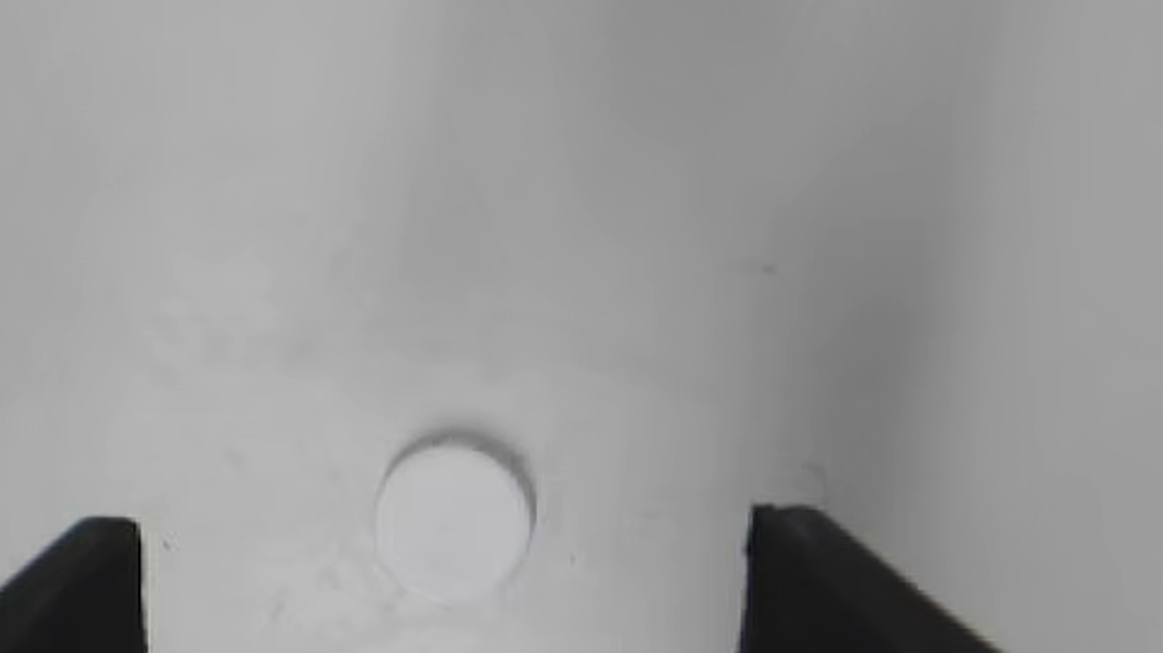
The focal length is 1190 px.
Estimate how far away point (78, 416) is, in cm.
30.3
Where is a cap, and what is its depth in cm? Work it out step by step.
Position in the image: (440, 569)
Edges: (455, 428), (455, 600)
Span in the image = 600 - 428 = 172 px
True span ≈ 4.3 cm
Distance from the camera = focal length · true span / span in the image = 1190 · 4.3 / 172 = 29.8 cm
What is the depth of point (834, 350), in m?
0.289
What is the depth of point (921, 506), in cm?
28.9
